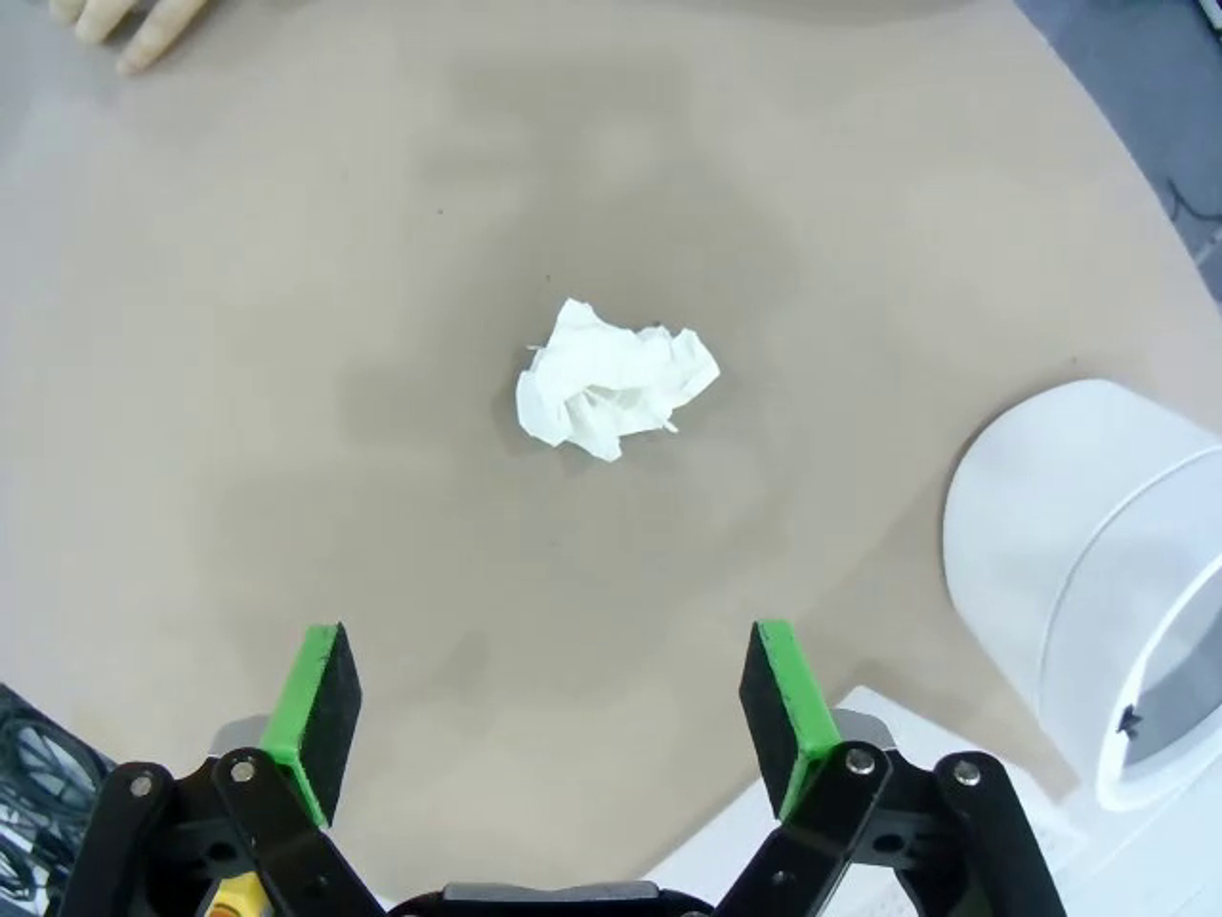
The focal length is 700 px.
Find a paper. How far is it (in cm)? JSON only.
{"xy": [615, 375], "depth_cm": 23.4}
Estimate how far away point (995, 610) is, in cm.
25.5
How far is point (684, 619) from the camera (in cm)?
30.5
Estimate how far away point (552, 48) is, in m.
0.207
